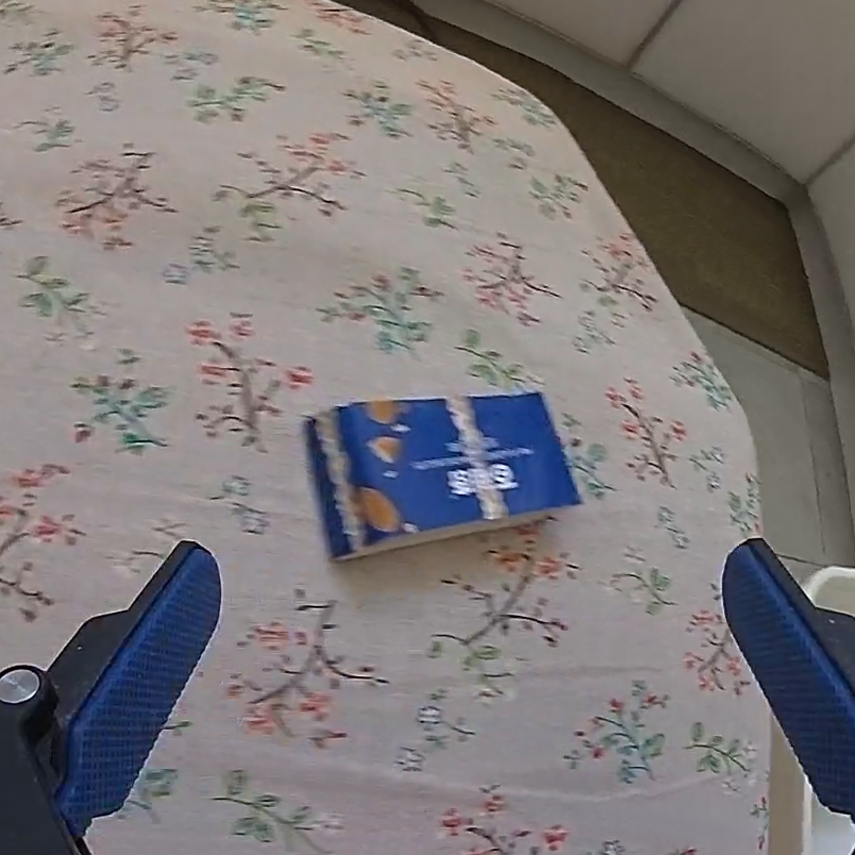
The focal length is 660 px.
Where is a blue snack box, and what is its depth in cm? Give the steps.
Position in the image: (401, 472)
Edge pixels: (427, 397), (454, 534)
Apparent size = sqrt((454 - 427)^2 + (534 - 397)^2) = 140 px
Physical size: about 5.6 cm
Depth = focal length * physical size / apparent size = 660 * 5.6 / 140 = 26.4 cm
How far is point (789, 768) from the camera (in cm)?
27.5
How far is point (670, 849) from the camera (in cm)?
22.6
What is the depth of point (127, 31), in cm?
29.6
